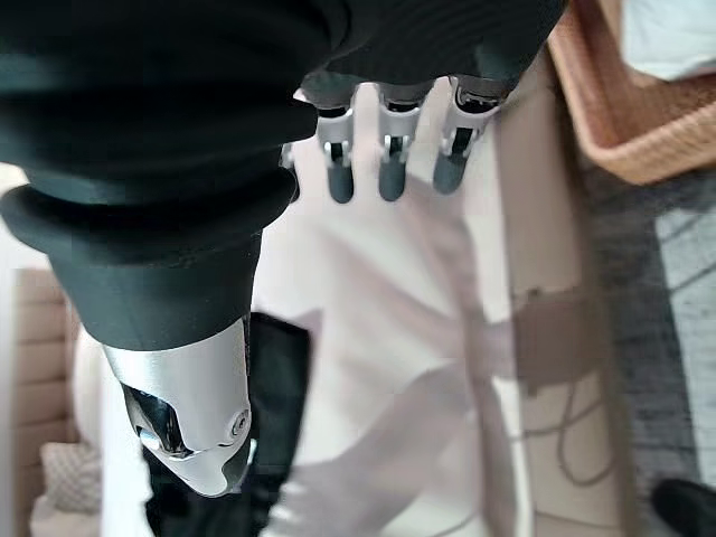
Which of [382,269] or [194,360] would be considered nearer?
[194,360]

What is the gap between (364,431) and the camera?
1.086 feet

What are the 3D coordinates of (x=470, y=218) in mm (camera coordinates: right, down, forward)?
(146, -76, 402)

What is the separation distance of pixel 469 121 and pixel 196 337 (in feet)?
0.399

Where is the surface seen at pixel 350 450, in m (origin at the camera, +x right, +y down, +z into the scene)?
(0.008, 0.155, 0.333)

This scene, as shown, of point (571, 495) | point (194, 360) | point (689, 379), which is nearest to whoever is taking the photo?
point (194, 360)

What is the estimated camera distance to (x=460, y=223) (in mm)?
401

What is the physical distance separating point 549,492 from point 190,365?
395 millimetres

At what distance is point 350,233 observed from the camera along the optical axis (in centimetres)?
35.0

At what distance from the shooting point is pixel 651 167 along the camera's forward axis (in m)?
0.328

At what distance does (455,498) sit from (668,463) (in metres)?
0.337

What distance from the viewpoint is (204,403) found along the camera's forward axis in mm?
79

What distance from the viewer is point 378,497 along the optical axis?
328 mm

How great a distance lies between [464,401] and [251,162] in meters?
0.347

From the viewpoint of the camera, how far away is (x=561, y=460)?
0.339 metres

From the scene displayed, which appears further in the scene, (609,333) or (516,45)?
(609,333)

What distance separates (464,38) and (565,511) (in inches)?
16.23

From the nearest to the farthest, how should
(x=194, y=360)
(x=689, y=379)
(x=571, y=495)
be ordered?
(x=194, y=360) → (x=571, y=495) → (x=689, y=379)

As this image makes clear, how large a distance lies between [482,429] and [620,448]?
5.03 inches

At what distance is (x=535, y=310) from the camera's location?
0.369m

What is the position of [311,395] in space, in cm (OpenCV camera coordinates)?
(-2.9, 10.6, 34.1)

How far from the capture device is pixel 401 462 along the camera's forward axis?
0.330m
